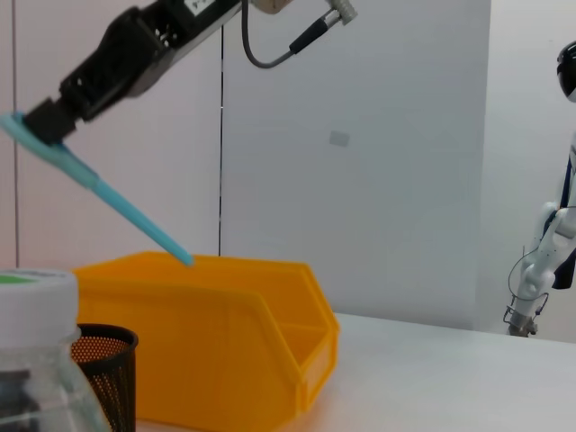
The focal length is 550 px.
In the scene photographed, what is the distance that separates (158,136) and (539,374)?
21.16 inches

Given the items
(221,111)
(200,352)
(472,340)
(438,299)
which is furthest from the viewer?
(221,111)

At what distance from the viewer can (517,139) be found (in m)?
2.251

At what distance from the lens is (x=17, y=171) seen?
526 millimetres

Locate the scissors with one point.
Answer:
(109, 202)

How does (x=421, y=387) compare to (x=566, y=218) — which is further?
(x=566, y=218)

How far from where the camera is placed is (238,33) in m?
0.869

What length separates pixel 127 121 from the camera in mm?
671

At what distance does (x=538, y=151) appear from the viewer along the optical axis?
222.8 cm

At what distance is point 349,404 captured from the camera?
1.648 feet

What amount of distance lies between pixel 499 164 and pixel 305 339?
1.993 m

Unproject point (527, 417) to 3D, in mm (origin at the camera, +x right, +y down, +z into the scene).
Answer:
(217, 175, 488)

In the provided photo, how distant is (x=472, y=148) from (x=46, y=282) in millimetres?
700

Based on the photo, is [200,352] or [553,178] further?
[553,178]

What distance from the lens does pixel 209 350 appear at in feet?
1.400

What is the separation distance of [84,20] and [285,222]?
0.411 m

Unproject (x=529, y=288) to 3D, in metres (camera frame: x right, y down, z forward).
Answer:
(0.819, 0.231, 1.830)

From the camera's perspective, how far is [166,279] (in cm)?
56.7

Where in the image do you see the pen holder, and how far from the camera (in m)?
[103, 369], 0.310 m
